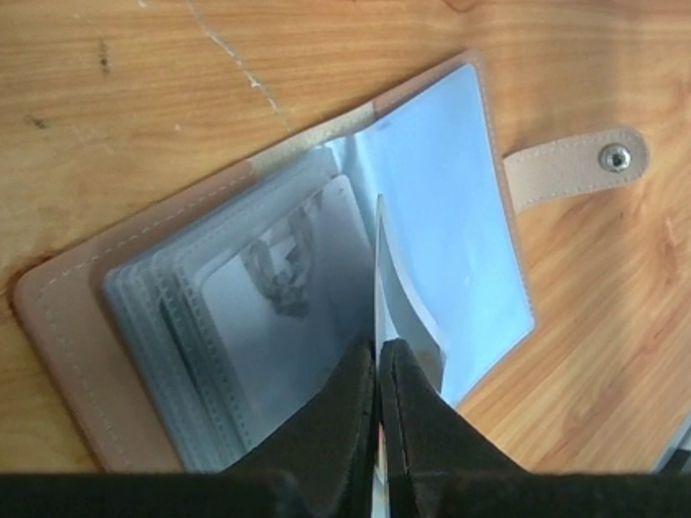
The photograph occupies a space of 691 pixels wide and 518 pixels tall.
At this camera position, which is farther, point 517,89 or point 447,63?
point 517,89

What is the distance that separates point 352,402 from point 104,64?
8.1 centimetres

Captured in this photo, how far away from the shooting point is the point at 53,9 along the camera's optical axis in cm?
13.0

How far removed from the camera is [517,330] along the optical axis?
0.823ft

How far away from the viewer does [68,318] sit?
13.2 cm

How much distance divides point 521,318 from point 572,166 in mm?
57

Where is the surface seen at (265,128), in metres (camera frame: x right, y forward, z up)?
(-0.018, 0.168, 0.030)

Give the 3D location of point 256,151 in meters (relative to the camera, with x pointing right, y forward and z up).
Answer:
(-0.020, 0.166, 0.025)

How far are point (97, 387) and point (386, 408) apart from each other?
62 millimetres

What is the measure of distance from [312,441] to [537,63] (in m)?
0.215

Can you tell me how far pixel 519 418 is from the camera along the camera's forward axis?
26.8cm

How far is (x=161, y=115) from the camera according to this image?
14.7 cm

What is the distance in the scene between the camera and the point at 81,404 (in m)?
0.134

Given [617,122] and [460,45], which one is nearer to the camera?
[460,45]

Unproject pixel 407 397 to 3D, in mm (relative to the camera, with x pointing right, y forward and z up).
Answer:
(10, 107, -21)

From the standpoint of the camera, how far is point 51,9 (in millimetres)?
129

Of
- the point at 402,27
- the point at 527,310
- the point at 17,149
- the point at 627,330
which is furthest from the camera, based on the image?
the point at 627,330

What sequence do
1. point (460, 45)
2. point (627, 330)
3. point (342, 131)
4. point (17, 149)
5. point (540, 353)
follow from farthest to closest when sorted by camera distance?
point (627, 330), point (540, 353), point (460, 45), point (342, 131), point (17, 149)

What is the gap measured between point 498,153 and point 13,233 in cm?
16.3

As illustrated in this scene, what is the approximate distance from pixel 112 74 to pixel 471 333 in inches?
5.17

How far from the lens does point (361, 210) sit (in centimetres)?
17.1

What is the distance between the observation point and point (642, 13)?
34.5cm

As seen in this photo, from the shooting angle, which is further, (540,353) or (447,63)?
(540,353)
